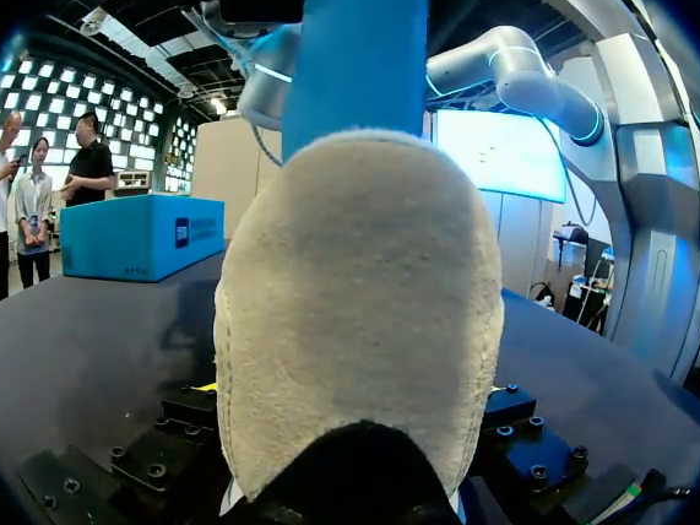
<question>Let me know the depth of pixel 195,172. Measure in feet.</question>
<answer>7.4 feet.</answer>
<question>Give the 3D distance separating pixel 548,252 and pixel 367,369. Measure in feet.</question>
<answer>10.7 feet.</answer>
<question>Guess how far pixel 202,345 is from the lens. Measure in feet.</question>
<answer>0.6 feet.</answer>
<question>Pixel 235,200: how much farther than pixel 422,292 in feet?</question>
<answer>7.6 feet.</answer>
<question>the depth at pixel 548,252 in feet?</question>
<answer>7.7 feet.</answer>
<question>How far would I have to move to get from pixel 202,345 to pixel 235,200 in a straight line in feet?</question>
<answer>8.1 feet.</answer>
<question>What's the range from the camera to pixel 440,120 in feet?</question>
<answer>5.8 feet.</answer>
